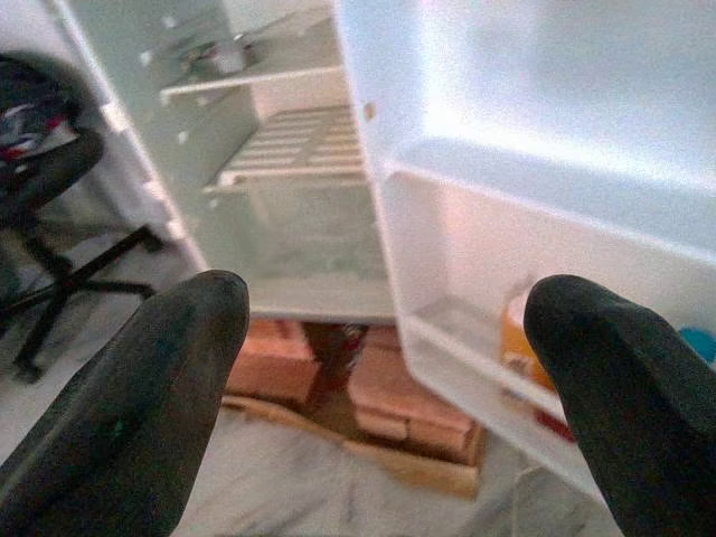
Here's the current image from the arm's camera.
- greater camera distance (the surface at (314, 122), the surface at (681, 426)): surface at (314, 122)
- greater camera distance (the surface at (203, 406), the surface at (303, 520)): surface at (303, 520)
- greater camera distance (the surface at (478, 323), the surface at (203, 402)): surface at (478, 323)
